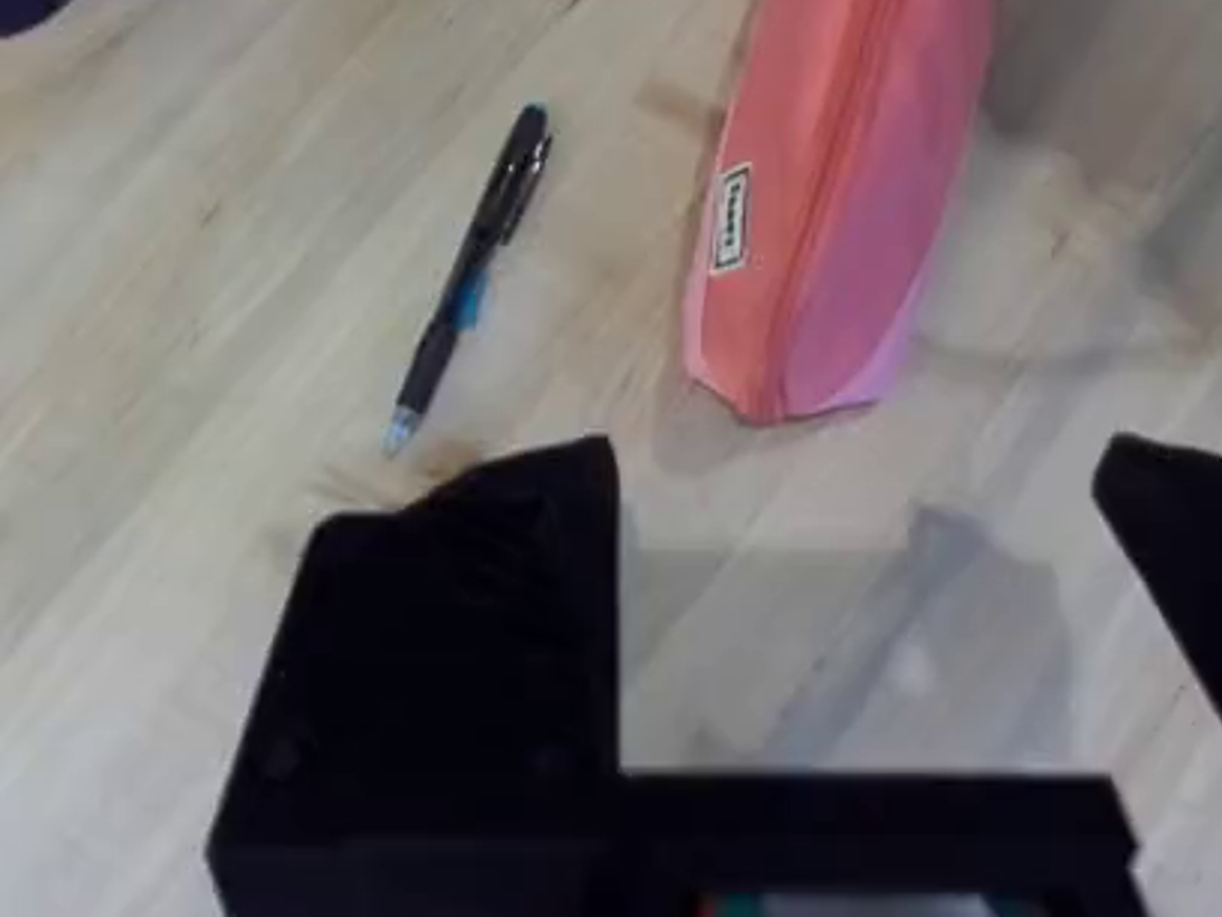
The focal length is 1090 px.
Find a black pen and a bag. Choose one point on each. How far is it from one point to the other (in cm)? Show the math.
Black pen: pixel (531, 142), depth ~ 42.0 cm
Bag: pixel (849, 121), depth ~ 32.9 cm
Difference across the image ~ 10.3 cm
Depth difference = 42.0 - 32.9 = 9.1 cm
Total distance = sqrt(difference across the image**2 + depth difference**2) = sqrt(10.3**2 + 9.1**2) = 13.7 cm
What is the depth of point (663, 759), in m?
0.375
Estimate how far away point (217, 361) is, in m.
0.413
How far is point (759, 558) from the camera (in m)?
0.389
